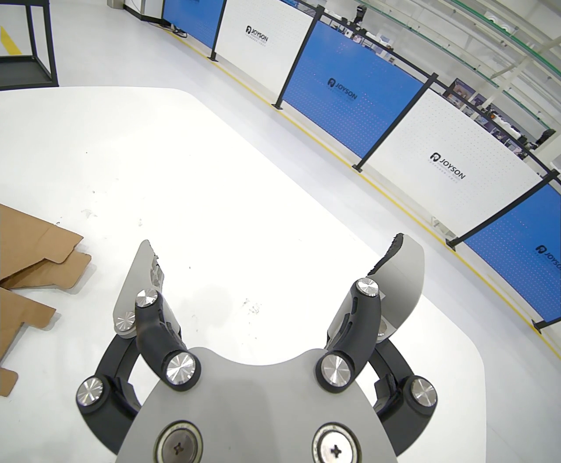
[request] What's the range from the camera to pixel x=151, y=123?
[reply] 44 cm
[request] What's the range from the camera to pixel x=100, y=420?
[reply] 6 cm
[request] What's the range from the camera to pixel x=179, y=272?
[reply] 27 cm
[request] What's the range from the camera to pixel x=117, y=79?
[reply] 184 cm
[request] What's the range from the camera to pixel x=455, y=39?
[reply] 316 cm
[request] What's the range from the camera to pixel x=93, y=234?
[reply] 26 cm
